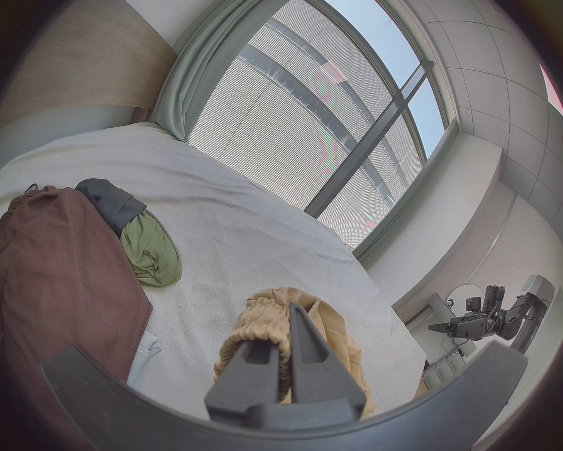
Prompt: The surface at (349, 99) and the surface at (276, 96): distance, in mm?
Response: Around 683mm

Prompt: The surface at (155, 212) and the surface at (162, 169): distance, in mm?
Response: Around 243mm

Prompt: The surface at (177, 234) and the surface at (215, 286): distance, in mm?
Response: Around 147mm

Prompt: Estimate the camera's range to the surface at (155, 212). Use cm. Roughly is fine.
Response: Around 29cm

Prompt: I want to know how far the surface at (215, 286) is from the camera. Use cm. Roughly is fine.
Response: Around 27cm

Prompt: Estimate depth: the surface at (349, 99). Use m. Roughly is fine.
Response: Around 1.04m

